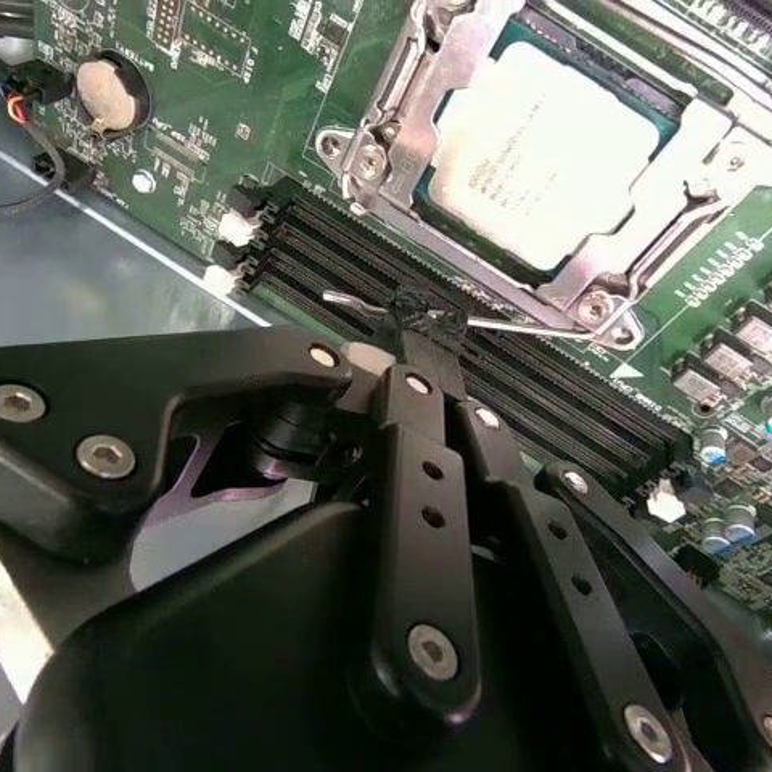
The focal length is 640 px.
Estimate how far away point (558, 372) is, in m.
0.188
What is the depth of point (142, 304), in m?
0.199
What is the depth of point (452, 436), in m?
0.121
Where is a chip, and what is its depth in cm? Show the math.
Pixel: (523, 156)
Opposite edges: (448, 104), (628, 213)
Size in pixels = √((628 - 448)² + (213 - 104)²) = 210 px
Real size ≈ 4.9 cm
Distance = focal length · real size / size in pixels = 640 · 4.9 / 210 = 14.9 cm
